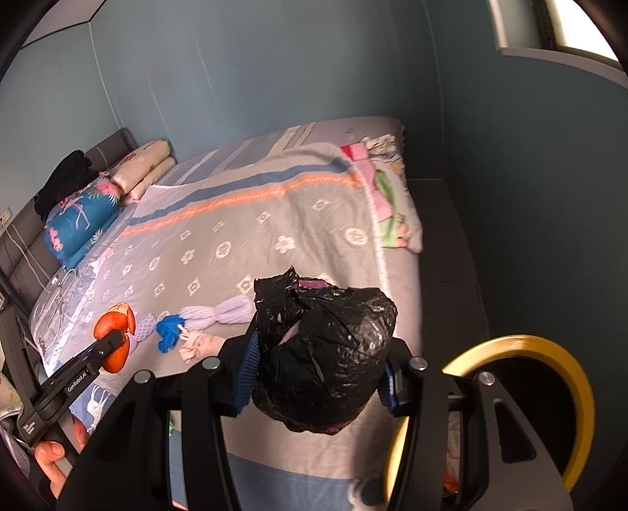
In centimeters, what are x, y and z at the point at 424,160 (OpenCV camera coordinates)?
(72.9, -62.7, 141.0)

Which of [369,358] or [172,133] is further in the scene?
[172,133]

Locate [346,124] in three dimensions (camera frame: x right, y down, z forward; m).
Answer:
(0.173, -0.724, 1.200)

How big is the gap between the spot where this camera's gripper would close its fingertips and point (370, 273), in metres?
0.292

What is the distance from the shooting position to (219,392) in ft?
0.211

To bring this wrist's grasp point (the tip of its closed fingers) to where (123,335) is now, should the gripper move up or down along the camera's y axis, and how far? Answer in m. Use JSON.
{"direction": "down", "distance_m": 0.055}

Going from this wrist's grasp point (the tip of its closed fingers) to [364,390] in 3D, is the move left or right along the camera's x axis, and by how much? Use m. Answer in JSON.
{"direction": "right", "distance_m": 0.017}

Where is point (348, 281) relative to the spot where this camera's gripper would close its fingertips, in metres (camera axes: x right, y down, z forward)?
(0.053, 0.007, 0.265)

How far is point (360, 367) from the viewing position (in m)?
0.079

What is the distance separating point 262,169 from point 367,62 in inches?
38.95

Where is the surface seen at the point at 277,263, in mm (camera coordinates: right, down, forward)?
(-78, 16, 490)

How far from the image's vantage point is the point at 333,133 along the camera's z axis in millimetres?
1134

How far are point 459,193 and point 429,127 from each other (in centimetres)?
49.1

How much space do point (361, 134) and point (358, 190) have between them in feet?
2.078

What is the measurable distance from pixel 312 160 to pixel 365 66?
925 mm

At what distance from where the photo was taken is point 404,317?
36.2 centimetres

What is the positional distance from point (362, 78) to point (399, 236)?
3.968ft

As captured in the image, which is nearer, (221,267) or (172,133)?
(221,267)

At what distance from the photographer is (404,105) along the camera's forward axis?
1.191 m

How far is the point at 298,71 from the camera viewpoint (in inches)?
46.31

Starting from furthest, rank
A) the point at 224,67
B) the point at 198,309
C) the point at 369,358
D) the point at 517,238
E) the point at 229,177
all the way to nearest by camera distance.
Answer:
the point at 224,67, the point at 229,177, the point at 517,238, the point at 198,309, the point at 369,358

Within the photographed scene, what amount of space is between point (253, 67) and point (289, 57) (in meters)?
0.259

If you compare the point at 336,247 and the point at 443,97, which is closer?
the point at 336,247

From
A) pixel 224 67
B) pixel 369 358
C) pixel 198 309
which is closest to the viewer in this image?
pixel 369 358

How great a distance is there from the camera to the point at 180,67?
3.887 ft

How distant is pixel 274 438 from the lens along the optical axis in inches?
9.85

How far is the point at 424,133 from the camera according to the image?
4.203 feet
